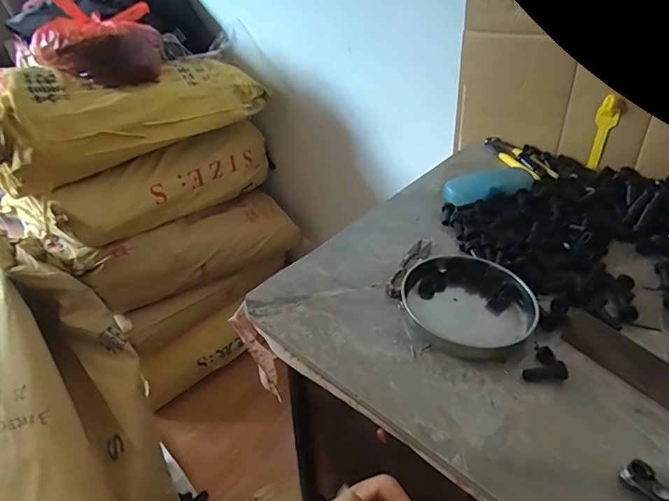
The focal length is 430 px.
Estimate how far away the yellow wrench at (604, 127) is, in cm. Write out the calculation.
Edges: (618, 97), (586, 166)
Actual size across the line of sight ~ 12.5 cm
Apparent size = sqrt((618 - 586)**2 + (166 - 97)**2) = 76 px
Depth = focal length * actual size / apparent size = 430 * 12.5 / 76 = 70.7 cm
